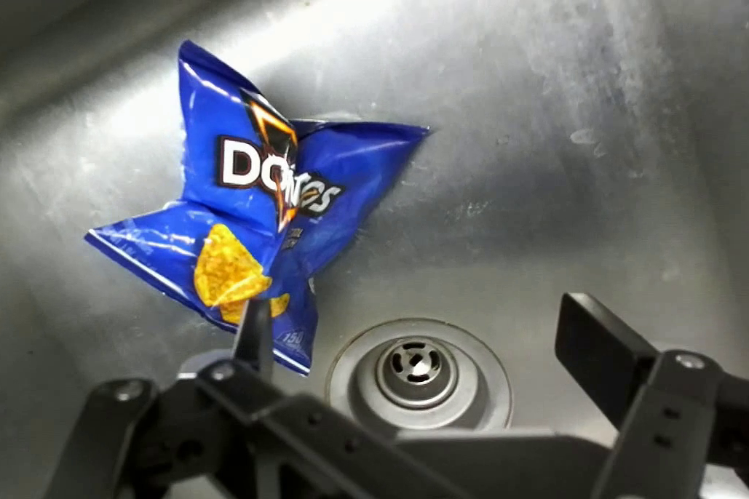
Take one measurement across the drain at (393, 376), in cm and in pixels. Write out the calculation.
Actual size ≈ 10.9 cm
Edges: (327, 381), (503, 370)
Apparent size = √((503 - 327)² + (381 - 370)²) = 176 px
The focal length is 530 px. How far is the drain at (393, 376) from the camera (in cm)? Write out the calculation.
Distance = focal length × actual size / apparent size = 530 × 10.9 / 176 = 32.8 cm
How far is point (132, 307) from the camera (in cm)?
33.8
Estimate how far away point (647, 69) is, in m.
0.254
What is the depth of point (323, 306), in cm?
32.4
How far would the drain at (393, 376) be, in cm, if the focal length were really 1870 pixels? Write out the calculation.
Distance = focal length × actual size / apparent size = 1870 × 10.9 / 176 = 115.8 cm
